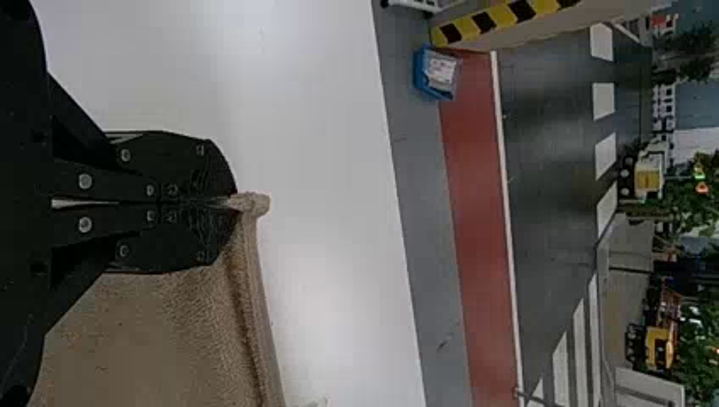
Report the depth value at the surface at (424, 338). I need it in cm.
About 204.8 cm.
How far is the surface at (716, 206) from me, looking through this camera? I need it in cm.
About 678.4 cm.
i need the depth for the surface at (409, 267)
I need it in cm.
About 193.5 cm.
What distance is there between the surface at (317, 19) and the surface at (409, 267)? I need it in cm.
About 164.9 cm.
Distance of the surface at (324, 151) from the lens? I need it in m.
About 0.422 m.
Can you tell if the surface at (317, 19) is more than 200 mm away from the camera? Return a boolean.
True
